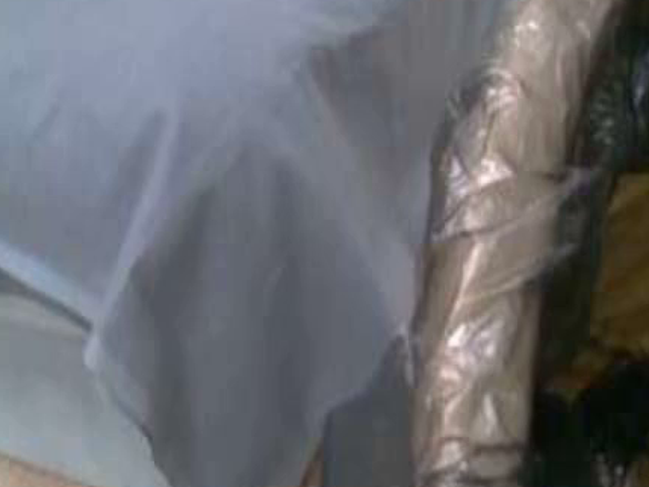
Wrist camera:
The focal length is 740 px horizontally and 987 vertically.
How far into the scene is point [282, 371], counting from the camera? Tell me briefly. Measured from the camera, point [282, 371] is 14.9 in away.
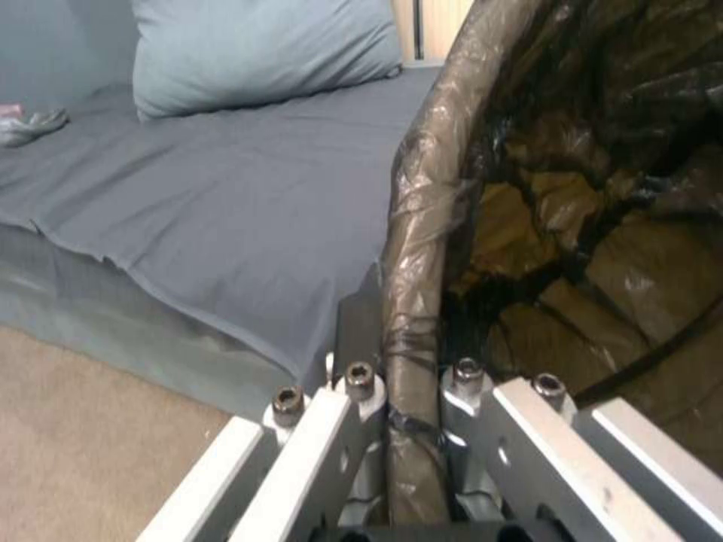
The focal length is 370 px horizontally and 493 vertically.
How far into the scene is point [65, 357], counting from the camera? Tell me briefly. Measured from the camera, point [65, 357] is 32.0 in away.
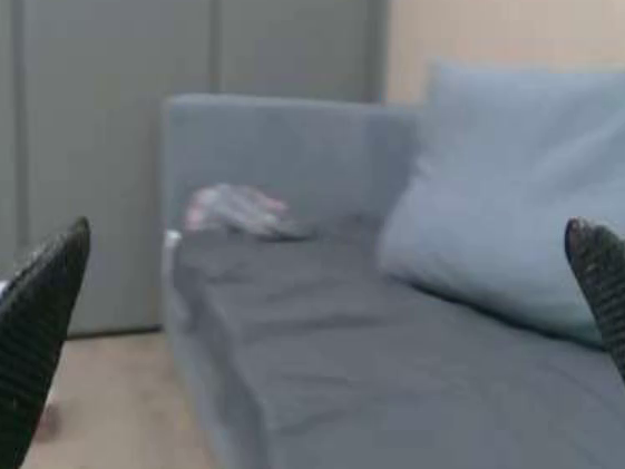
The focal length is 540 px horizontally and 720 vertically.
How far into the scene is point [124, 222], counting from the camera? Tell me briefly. Measured from the camera, point [124, 222] is 62.1 in away.
